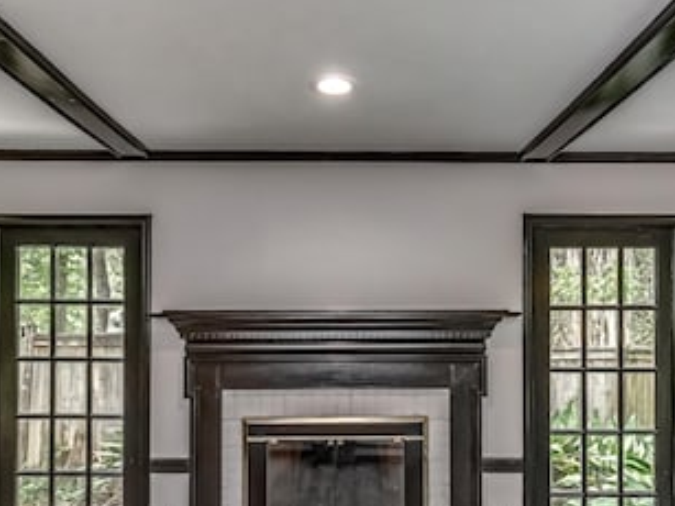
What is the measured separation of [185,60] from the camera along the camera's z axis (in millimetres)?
2896

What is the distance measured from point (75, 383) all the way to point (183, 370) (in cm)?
63

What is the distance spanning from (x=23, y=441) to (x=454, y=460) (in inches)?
96.2

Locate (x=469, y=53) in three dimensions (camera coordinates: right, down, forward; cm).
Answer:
(45, -69, 285)

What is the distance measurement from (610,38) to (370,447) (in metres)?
2.55

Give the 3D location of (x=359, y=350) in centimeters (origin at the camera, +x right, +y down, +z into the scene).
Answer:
(12, 55, 439)

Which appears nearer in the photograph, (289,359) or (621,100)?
(621,100)

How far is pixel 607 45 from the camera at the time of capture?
9.10 feet

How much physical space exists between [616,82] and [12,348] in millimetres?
3411

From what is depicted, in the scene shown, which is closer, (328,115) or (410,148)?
(328,115)

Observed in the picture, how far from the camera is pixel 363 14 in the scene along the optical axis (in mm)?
2463

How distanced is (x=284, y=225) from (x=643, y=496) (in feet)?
8.43

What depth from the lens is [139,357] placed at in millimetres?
4434

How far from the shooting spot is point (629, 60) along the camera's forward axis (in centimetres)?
282

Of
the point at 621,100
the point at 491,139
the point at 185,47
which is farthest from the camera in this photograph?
the point at 491,139

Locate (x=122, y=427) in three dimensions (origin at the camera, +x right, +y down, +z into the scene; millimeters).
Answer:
(-1230, 998, 4418)

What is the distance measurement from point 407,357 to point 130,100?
203 cm

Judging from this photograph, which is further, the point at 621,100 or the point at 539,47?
the point at 621,100

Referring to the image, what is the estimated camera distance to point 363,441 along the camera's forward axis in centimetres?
438

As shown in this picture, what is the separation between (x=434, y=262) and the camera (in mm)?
4556

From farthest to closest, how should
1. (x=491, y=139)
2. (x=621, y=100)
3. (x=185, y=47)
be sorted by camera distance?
(x=491, y=139) → (x=621, y=100) → (x=185, y=47)

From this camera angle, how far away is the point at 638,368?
4.60 metres

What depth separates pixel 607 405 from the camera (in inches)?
180
